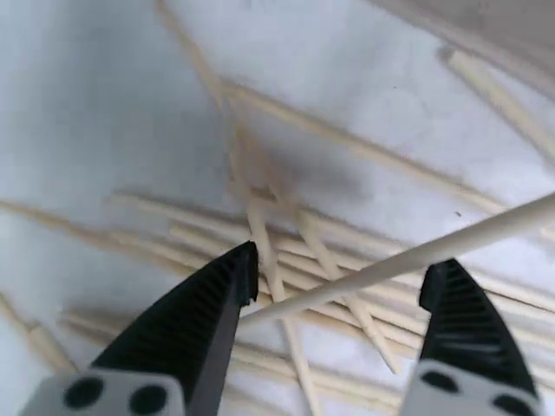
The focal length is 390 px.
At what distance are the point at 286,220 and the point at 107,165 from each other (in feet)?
0.27

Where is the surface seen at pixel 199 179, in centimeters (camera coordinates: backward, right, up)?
(-17.0, -3.7, 1.2)

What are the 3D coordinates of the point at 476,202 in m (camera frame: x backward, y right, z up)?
(-0.157, 0.076, 0.002)

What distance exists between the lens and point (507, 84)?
0.484ft

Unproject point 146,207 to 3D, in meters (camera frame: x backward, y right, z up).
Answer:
(-0.175, -0.062, 0.000)

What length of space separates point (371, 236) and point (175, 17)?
0.12m

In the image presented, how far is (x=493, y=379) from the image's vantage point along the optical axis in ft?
0.26

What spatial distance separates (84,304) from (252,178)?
103mm

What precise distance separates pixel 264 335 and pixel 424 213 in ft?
0.29

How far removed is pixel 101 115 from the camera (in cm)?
17.0

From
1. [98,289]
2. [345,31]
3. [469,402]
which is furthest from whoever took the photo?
[98,289]

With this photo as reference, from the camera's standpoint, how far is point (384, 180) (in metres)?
0.16

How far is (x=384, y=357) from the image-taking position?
0.17 meters

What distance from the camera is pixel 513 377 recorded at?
7.8 cm

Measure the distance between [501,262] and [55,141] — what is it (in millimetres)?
197

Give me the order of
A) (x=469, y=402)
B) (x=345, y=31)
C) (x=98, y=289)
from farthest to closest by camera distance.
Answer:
(x=98, y=289) → (x=345, y=31) → (x=469, y=402)

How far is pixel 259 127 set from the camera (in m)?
0.16

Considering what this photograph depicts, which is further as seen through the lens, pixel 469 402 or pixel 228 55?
pixel 228 55

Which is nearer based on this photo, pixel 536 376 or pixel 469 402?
pixel 469 402

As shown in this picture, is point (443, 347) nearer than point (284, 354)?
Yes

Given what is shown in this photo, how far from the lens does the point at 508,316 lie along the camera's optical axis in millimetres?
164

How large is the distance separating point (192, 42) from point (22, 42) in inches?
3.03

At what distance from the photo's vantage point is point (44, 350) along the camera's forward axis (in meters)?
0.20
